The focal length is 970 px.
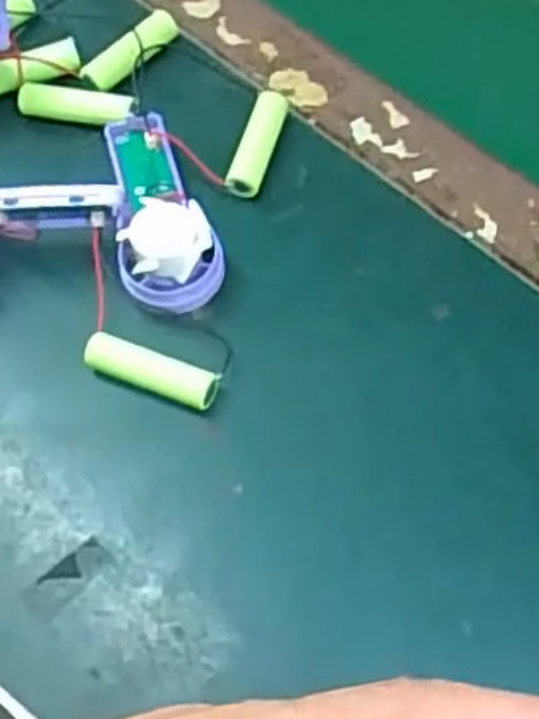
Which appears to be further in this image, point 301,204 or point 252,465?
point 301,204

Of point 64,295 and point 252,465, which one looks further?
point 64,295

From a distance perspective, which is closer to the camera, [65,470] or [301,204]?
[65,470]

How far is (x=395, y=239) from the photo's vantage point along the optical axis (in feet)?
1.323

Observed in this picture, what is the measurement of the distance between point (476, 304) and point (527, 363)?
0.033 metres

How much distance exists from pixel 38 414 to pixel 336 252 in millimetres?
133

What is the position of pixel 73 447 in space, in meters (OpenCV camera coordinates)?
(-0.072, 0.032, 0.372)

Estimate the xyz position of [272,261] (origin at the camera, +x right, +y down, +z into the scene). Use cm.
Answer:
(0.2, -4.1, 40.2)

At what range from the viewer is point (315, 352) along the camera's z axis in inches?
14.86

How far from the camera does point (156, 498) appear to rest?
0.359m

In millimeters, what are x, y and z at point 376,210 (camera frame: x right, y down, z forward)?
(46, -65, 414)

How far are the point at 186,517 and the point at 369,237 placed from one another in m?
0.139

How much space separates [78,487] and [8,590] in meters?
0.041

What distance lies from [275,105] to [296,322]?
0.369ft

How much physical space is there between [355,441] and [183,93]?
0.187 metres

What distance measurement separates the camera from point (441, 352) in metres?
0.375

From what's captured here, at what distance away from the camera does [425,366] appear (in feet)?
1.222

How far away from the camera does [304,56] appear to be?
453 mm

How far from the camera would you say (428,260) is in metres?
0.397

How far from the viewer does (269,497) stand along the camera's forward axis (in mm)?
353

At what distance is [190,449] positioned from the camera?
0.368 meters
